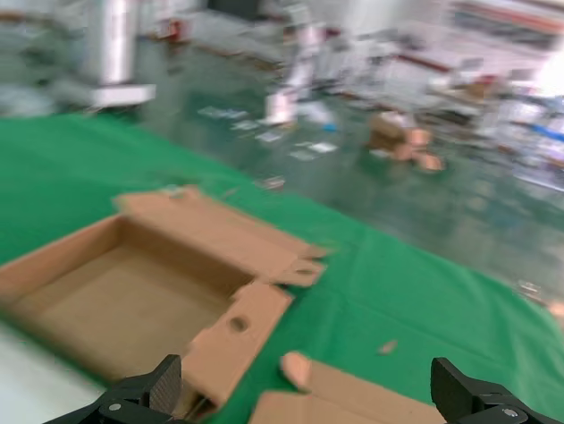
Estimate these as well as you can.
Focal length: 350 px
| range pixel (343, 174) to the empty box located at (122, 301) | 3.02m |
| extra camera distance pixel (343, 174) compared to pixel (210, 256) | 2.84m |
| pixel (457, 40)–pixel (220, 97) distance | 3.62m |
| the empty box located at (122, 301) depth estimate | 0.42m |
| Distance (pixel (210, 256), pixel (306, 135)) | 3.67m |
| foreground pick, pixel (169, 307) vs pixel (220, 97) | Pixel (169, 307) |
